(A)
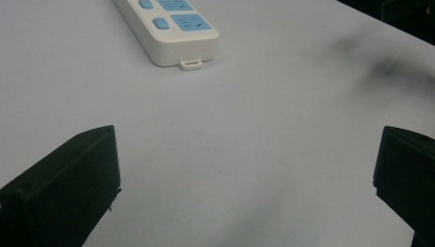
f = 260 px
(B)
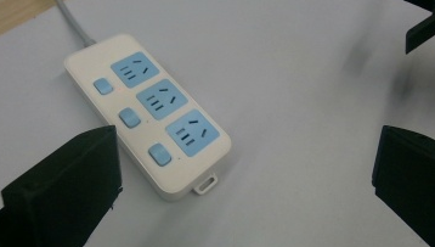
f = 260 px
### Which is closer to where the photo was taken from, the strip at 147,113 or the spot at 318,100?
the strip at 147,113

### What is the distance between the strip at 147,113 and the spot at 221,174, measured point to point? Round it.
0.08 metres

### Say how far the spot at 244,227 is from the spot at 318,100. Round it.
0.17 metres

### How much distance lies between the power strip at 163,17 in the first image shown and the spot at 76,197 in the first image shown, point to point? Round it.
0.23 metres

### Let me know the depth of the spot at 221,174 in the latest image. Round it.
0.24 metres

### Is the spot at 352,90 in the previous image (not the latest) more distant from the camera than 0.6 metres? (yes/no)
no

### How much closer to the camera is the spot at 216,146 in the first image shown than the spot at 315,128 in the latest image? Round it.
0.07 metres

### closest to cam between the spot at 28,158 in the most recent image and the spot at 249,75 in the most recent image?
the spot at 28,158 in the most recent image

